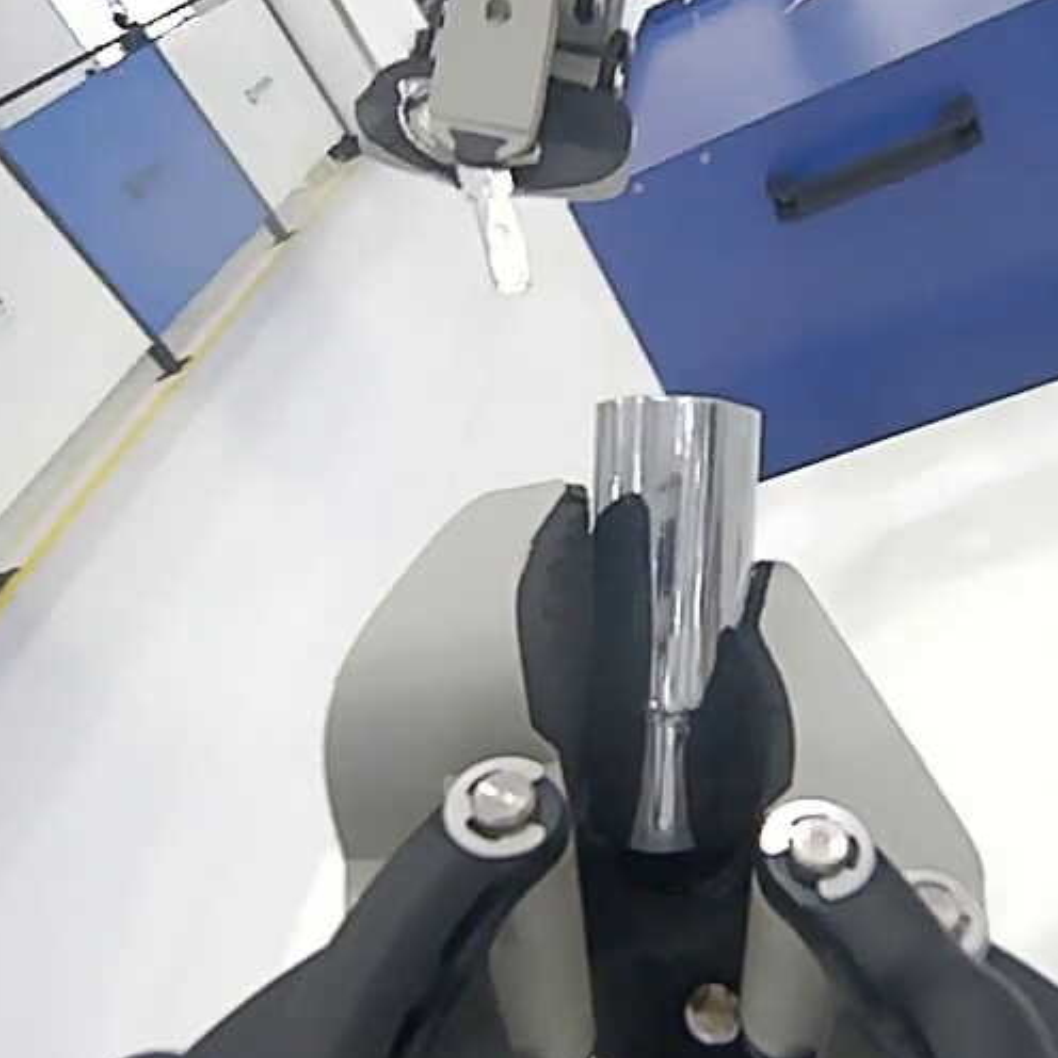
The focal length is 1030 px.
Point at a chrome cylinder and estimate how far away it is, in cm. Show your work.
Position in the image: (675, 510)
Edge pixels: (653, 852), (681, 396)
Span in pixels = √((681 − 653)² + (852 − 396)²) = 457 px
Physical span ≈ 5.2 cm
Distance = focal length × physical span / span in pixels = 1030 × 5.2 / 457 = 11.7 cm
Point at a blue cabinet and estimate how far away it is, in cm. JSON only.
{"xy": [907, 154], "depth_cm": 64.8}
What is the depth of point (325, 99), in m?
5.957
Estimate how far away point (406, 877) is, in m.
0.080
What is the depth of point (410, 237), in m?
4.135
